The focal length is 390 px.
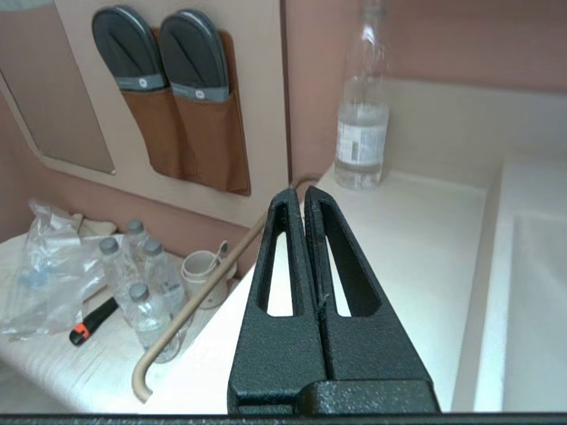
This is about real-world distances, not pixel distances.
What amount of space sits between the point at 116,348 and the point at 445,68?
33.45 inches

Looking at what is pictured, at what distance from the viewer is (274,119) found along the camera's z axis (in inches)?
24.14

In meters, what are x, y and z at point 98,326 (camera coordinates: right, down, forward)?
(-0.452, 0.277, 0.897)

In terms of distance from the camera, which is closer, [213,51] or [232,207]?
[213,51]

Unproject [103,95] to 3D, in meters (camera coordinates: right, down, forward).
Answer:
(-0.369, -0.238, 0.759)

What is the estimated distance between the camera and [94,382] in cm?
79.0

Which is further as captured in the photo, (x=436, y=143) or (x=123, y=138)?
(x=123, y=138)

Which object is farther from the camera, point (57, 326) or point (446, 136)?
point (57, 326)

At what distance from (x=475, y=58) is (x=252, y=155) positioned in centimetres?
36.7

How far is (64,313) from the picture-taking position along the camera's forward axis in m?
0.91

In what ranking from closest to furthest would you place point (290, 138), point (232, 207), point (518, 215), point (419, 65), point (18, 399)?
point (518, 215) < point (419, 65) < point (290, 138) < point (232, 207) < point (18, 399)

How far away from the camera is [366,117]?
481 millimetres

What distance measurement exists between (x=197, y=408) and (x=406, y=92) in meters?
0.44

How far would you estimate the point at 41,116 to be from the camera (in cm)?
91.1

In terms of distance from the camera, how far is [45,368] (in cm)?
83.3

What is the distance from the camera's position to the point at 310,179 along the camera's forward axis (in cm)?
61.1

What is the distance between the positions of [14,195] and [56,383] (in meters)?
0.64

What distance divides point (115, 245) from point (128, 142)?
9.02 inches

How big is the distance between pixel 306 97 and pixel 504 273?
368 mm

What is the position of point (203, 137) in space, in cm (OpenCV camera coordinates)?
(-14.2, -13.0, 66.3)

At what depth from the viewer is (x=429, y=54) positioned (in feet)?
1.59

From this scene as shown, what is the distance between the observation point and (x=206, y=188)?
0.79 m

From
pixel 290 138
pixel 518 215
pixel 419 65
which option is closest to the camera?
pixel 518 215
